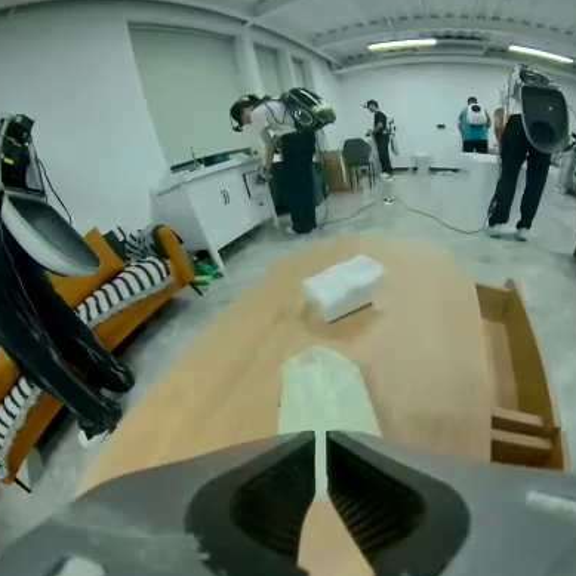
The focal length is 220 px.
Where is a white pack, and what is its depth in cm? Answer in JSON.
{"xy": [342, 288], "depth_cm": 35.2}
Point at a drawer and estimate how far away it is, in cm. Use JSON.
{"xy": [518, 364], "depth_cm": 33.9}
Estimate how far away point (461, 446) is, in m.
0.199
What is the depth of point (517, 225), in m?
1.341
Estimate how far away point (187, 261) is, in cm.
127.5
